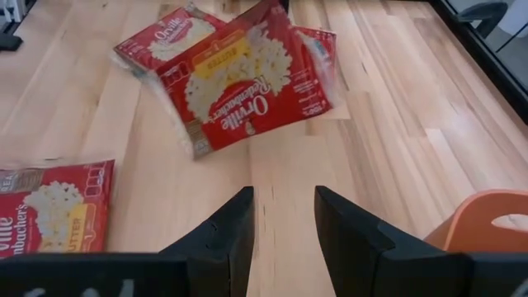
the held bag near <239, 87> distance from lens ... 9.7 in.
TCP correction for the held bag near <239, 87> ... Left: 1.3 in / up: 0.9 in.
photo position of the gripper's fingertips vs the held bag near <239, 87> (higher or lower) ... Lower.
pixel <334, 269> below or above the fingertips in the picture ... Below.
